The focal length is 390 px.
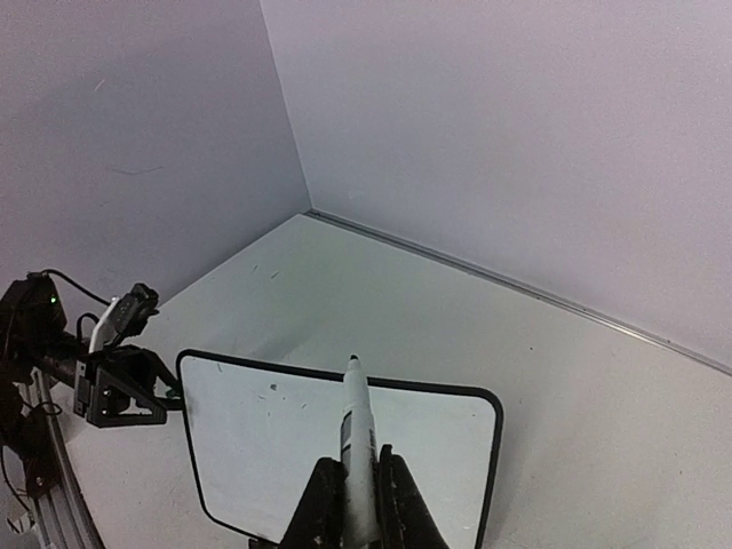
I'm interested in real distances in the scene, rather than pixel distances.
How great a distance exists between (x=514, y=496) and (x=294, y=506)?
0.765 feet

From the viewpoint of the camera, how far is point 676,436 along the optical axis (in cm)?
34.8

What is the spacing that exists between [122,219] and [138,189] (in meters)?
0.065

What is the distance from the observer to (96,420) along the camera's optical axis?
12.06 inches

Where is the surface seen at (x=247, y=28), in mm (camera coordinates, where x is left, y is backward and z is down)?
(232, -701, -525)

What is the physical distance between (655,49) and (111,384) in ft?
2.188

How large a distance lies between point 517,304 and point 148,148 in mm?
715

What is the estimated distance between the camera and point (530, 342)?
20.62 inches

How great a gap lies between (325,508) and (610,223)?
0.544 metres

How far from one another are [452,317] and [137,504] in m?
0.534

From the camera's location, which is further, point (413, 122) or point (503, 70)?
point (413, 122)

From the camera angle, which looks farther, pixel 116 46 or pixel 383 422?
pixel 116 46

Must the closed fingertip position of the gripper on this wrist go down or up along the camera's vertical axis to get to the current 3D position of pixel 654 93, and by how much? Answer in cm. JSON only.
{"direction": "up", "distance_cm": 26.0}

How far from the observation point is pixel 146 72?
1.949 ft

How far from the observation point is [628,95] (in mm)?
354

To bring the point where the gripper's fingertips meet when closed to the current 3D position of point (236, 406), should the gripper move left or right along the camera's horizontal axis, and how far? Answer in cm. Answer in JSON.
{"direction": "left", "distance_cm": 11.0}

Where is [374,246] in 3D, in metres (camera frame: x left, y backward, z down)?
(-0.035, -0.785, -0.059)

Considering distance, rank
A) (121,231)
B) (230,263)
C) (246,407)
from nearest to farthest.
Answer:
(246,407)
(121,231)
(230,263)

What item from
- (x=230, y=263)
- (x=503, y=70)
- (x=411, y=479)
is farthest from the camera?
(x=230, y=263)

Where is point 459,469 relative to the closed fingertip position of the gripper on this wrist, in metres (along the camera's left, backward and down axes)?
(-0.074, -0.169, 0.093)

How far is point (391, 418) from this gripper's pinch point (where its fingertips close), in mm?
192

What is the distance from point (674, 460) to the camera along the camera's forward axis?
0.327m

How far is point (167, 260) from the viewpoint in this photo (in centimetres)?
75.8

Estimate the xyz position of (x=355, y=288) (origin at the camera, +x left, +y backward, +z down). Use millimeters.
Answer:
(4, -692, 23)

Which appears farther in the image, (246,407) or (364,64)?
(364,64)

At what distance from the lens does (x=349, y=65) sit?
25.32 inches

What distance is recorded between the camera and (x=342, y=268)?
29.37 inches
